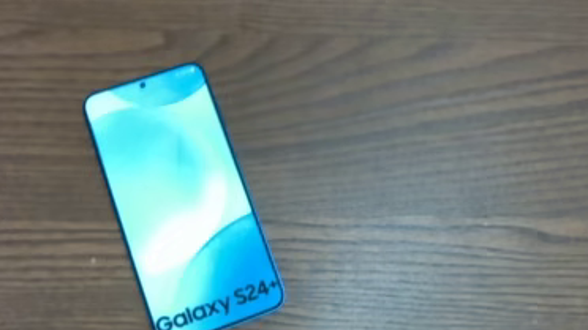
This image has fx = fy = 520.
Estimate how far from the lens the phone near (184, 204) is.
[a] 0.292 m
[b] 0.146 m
a
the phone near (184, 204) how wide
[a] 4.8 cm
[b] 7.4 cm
b
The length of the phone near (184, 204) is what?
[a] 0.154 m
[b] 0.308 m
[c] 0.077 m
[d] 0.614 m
a
